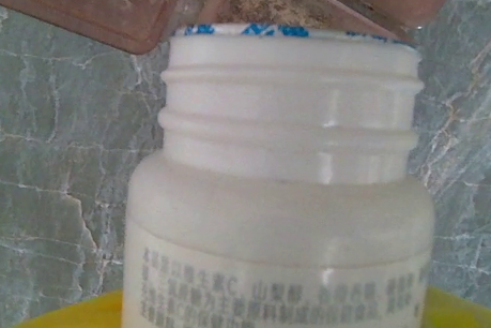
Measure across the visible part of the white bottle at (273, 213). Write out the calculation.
Real size ≈ 4.3 cm
Opposite edges: (127, 206), (433, 221)
Size in the image = √((433 − 127)² + (221 − 206)²) = 306 px
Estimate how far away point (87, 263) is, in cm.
12.4
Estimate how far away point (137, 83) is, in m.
0.104
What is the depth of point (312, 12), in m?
0.078
